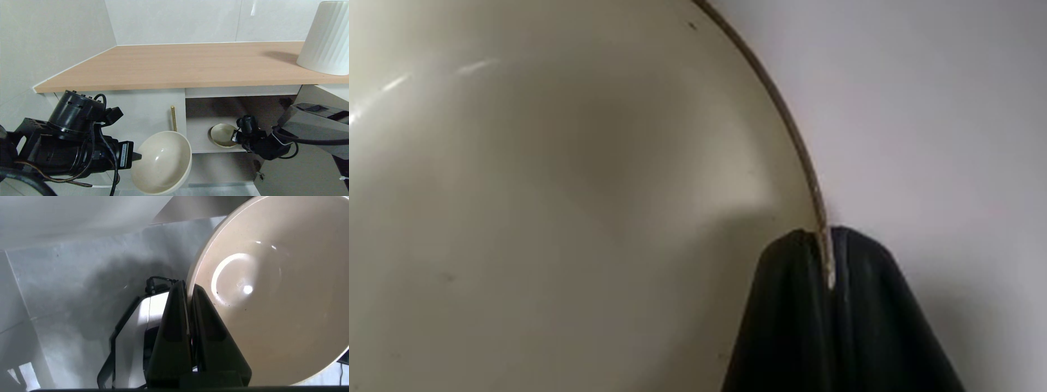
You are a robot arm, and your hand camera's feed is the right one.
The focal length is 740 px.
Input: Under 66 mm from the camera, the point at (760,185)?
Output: No.
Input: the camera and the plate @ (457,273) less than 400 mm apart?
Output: Yes.
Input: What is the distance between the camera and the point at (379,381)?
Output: 164 mm.
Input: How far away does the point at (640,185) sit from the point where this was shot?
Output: 155 mm.
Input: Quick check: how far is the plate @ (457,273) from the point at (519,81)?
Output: 43 mm.
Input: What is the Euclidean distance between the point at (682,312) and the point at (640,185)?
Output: 27 mm.
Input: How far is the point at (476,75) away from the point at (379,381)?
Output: 69 mm.
